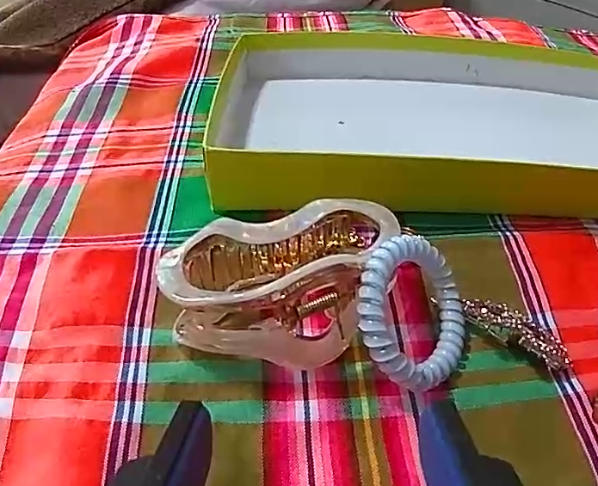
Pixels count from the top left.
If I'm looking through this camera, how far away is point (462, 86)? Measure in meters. Maybe 0.344 meters.
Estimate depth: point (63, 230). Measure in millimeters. Point (63, 230) sits about 238 millimeters away.
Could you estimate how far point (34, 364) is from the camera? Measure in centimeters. The depth is 18.2 centimeters.
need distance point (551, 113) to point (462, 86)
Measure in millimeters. Estimated: 64 millimeters.
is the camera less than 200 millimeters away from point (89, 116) No
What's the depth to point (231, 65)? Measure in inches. Around 12.1 inches.
